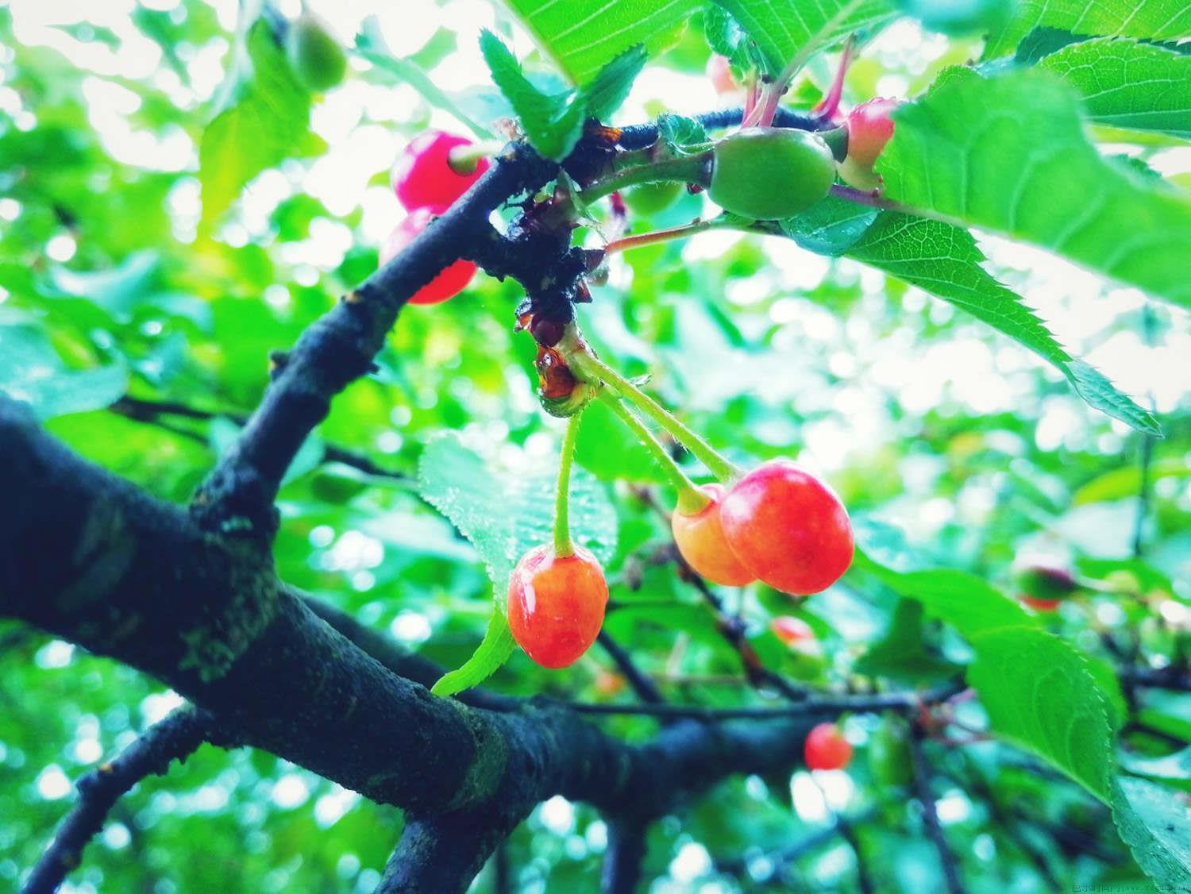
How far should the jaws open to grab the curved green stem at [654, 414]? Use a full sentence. The curved green stem at [654, 414] has a width of 2 millimetres.
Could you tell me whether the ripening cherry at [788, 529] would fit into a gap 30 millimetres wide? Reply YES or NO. YES.
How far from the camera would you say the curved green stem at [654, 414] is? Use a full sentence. The distance from the camera to the curved green stem at [654, 414] is 117 millimetres.
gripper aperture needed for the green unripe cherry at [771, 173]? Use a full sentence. The real width of the green unripe cherry at [771, 173] is roughly 12 millimetres.
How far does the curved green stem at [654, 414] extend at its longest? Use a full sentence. A ruler laid along the curved green stem at [654, 414] would read about 23 millimetres.
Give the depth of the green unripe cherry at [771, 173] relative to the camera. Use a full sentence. The distance from the camera to the green unripe cherry at [771, 173] comes out to 102 millimetres.
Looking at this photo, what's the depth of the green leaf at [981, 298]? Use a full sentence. The distance between the lens and the green leaf at [981, 298] is 109 millimetres.
